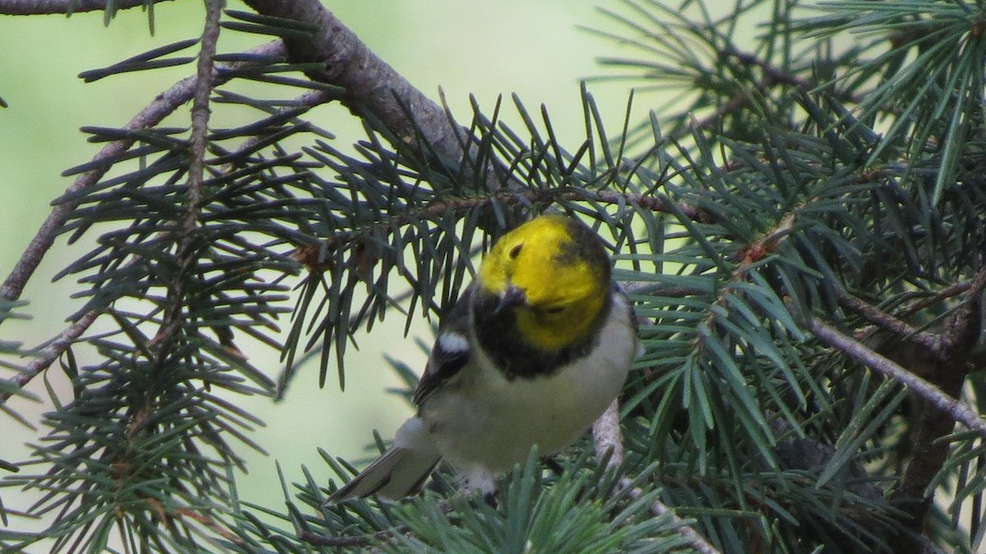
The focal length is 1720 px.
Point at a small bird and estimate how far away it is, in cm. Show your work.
Location: (514, 363)
Endpoints: (399, 498), (604, 250)
Size in the image = √((604 - 399)² + (498 - 250)²) = 322 px
Real size ≈ 9.2 cm
Distance from the camera = focal length · real size / size in the image = 1720 · 9.2 / 322 = 49.1 cm
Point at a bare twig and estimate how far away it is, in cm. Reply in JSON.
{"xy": [698, 540], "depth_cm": 36.5}
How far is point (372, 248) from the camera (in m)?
0.438
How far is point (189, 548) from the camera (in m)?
0.385
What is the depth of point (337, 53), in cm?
43.9
